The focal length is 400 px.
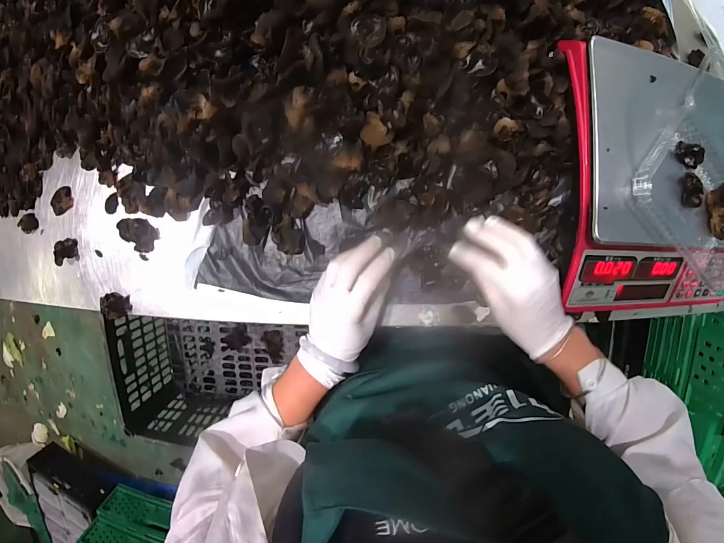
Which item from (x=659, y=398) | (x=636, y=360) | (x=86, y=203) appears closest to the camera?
(x=659, y=398)

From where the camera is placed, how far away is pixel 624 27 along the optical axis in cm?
35.8

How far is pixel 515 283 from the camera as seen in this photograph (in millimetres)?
348

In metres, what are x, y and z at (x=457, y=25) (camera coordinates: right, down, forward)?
(0.085, -0.243, 0.335)

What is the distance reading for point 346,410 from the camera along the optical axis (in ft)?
1.21

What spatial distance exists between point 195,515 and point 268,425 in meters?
0.13

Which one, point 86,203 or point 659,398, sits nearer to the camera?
point 659,398

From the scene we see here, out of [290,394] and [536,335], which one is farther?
[290,394]

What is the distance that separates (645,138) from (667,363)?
1.858 feet

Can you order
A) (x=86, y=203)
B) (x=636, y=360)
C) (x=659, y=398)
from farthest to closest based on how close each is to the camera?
(x=636, y=360) → (x=86, y=203) → (x=659, y=398)

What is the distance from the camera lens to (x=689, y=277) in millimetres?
377

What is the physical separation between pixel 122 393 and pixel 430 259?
0.79m

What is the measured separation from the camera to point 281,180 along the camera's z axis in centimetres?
42.7

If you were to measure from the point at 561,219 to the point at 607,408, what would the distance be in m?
0.23

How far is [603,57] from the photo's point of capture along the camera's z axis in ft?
1.02

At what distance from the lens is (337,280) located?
0.40m

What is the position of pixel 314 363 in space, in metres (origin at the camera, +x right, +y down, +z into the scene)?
(-0.052, 0.096, 0.414)

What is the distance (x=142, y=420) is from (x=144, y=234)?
24.09 inches

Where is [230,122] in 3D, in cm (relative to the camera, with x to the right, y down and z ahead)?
(-14.7, -15.5, 39.5)

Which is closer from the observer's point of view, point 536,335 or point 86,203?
point 536,335

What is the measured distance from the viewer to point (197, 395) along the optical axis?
39.69 inches

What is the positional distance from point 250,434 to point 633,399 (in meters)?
0.38

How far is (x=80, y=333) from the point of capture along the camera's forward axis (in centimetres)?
133.6
